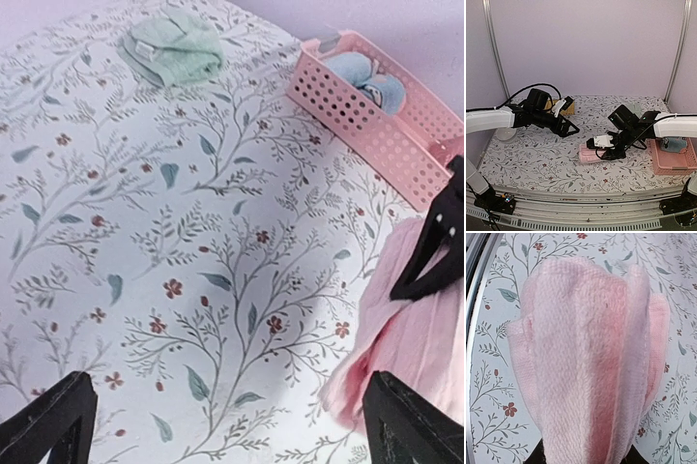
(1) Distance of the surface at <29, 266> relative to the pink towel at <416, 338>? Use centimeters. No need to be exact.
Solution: approx. 29 centimeters
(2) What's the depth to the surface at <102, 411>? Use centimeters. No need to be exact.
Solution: approx. 21 centimeters
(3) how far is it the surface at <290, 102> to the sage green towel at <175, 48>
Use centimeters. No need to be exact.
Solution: approx. 18 centimeters
